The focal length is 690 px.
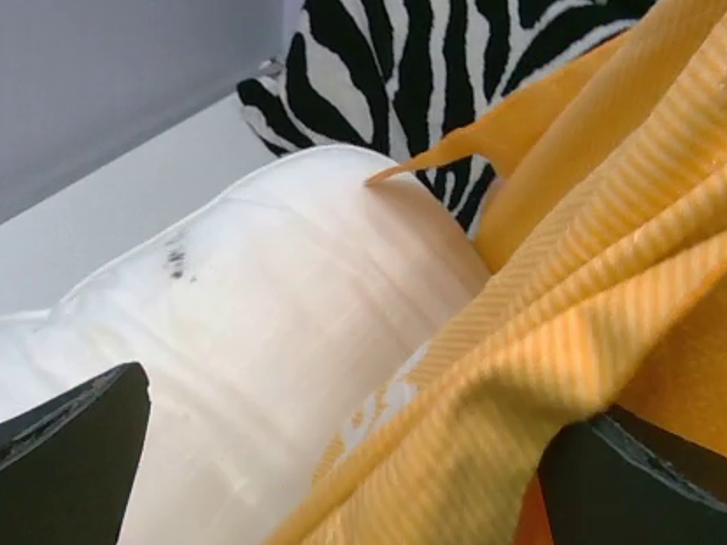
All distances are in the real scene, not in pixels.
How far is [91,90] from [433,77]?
0.398 m

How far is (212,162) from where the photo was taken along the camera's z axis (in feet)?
2.897

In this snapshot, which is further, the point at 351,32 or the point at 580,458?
the point at 351,32

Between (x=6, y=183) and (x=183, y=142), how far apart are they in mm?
221

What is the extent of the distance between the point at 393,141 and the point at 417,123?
3.7 centimetres

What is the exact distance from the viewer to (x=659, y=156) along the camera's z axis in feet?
0.377

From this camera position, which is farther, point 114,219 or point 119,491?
point 114,219

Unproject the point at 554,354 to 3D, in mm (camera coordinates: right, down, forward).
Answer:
(30, 13, 108)

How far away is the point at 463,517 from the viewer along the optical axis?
114 millimetres

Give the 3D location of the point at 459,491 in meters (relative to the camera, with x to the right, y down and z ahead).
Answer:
(0.016, 0.036, 0.113)

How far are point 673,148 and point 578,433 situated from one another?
0.050m

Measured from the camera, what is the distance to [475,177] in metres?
0.744

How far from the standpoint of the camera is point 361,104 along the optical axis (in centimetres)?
78.8

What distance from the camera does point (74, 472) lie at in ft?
0.363

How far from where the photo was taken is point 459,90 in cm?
72.9

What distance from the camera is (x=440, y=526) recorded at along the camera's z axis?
11.4 cm

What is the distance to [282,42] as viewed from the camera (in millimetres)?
1039

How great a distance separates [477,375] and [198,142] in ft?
2.784

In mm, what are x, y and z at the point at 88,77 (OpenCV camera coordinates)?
(-316, -223, 797)

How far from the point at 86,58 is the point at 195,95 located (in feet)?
0.621

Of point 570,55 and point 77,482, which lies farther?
point 570,55
